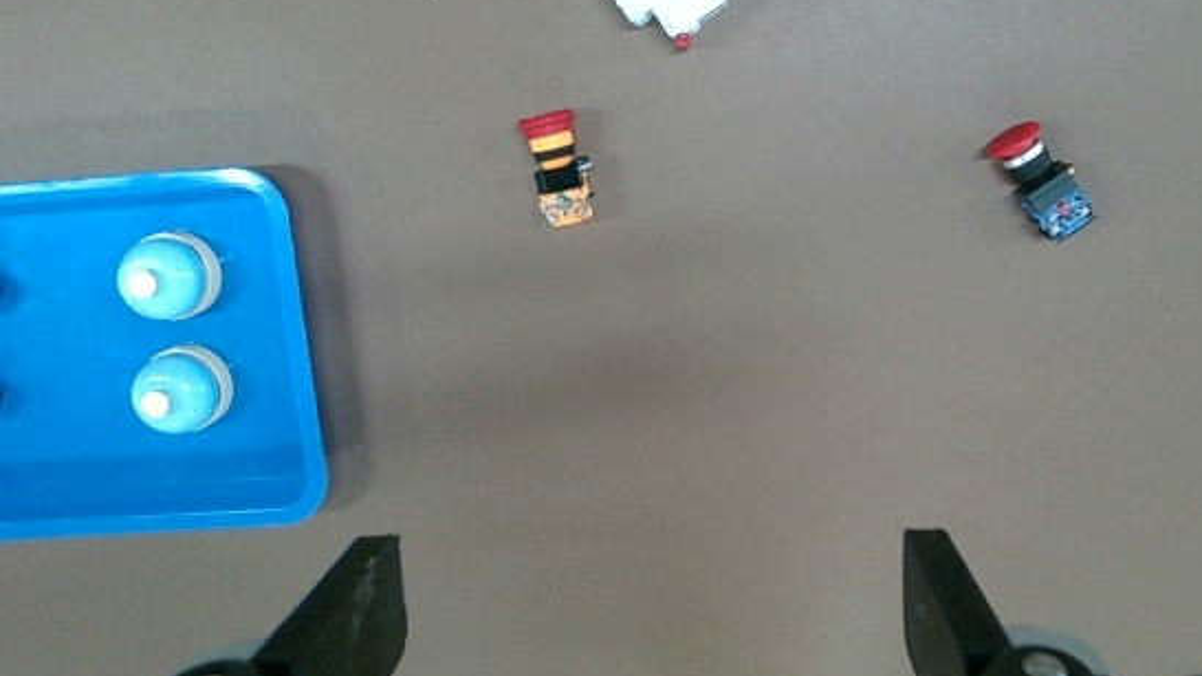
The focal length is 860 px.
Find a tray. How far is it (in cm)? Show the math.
Position in the image: (84, 470)
Opposite edges: (146, 175), (165, 529)
Size in the image = √((165 − 146)² + (529 − 175)²) = 355 px
Physical size ≈ 26.6 cm
Depth = focal length × physical size / size in the image = 860 × 26.6 / 355 = 64.4 cm
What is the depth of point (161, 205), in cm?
61.5
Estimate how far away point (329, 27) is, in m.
0.594
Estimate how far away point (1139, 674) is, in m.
0.642
